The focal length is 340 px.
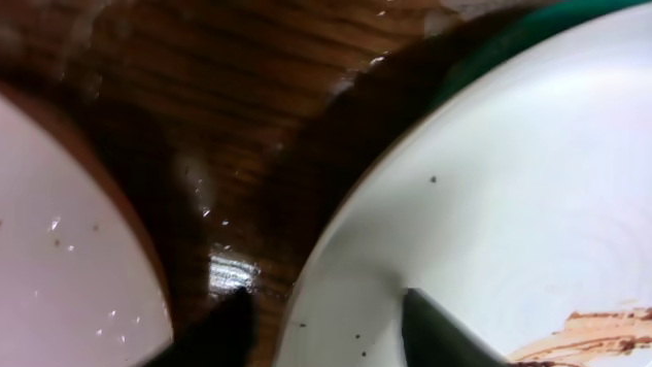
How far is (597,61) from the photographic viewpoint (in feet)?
0.27

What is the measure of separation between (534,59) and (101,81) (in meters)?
0.12

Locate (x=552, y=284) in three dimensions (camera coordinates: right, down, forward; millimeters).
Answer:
(75, 33, 109)

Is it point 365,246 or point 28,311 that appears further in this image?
point 28,311

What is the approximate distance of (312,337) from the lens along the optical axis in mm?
100

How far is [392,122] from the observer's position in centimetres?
10.7

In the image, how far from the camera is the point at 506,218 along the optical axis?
0.10 metres

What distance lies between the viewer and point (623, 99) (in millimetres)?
88

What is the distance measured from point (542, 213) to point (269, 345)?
108 millimetres

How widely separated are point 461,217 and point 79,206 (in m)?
0.12

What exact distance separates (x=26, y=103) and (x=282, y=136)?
7.3 cm

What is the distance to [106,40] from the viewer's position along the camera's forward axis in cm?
9.3

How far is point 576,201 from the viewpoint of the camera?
3.88 inches

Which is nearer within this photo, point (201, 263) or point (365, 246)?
point (365, 246)

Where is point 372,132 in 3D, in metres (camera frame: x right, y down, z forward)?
(0.015, -0.016, 0.107)

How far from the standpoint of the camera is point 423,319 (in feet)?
0.24

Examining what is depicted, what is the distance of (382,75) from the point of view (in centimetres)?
10.2

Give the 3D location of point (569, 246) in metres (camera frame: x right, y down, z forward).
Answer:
(0.077, 0.020, 0.104)

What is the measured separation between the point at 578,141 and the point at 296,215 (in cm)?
8.6

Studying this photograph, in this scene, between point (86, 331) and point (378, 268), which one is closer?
point (378, 268)

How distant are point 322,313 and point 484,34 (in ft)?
0.32
